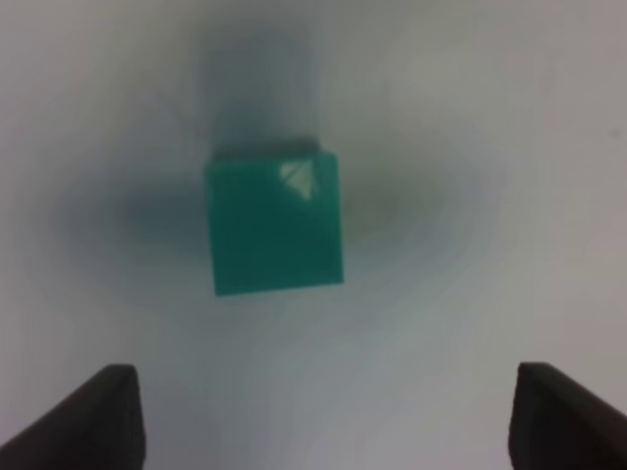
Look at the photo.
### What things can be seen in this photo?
A teal-green block on a pale surface, with two dark gripper fingertips at the bottom corners.

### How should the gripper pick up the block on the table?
Grip it gently by opposite sides.

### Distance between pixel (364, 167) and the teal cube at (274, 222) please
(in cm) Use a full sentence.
The segment joining pixel (364, 167) and the teal cube at (274, 222) has a length of 5.2 centimeters.

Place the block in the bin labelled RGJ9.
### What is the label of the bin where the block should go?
RGJ9

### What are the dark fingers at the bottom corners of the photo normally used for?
They are normally used to grasp and hold objects.

